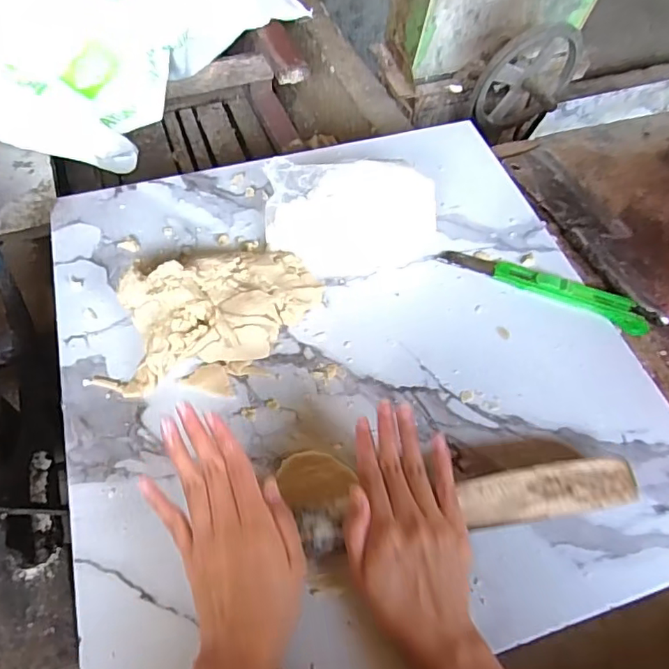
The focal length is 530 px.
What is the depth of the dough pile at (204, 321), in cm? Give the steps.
Edge pixels: (116, 296), (323, 293)
Actual span ≈ 18.0 cm
Span in pixels = sqrt((323 - 116)^2 + (296 - 293)^2) = 207 px
Distance = focal length * actual span / span in pixels = 530 * 18.0 / 207 = 46.1 cm
